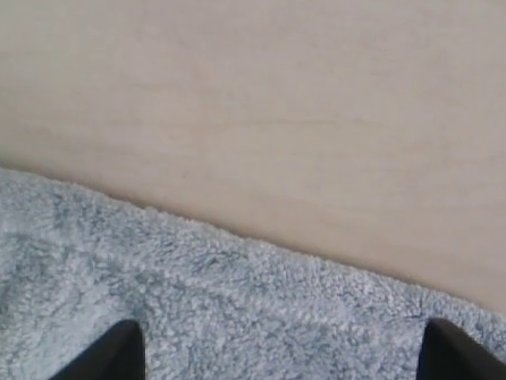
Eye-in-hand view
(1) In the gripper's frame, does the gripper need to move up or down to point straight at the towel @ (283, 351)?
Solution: down
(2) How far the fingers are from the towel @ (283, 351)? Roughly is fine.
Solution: 6 cm
